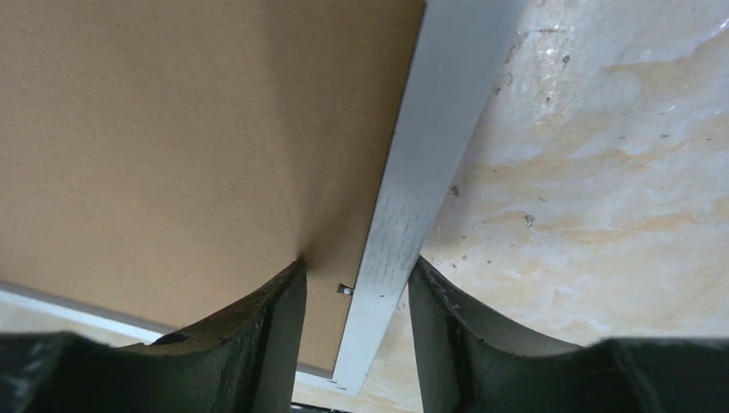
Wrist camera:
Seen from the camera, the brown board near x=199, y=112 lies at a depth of 4.7 inches.
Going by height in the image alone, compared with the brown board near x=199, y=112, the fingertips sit lower.
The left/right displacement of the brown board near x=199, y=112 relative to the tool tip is 1.9 inches to the left.
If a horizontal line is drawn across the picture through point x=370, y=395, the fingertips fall above it.
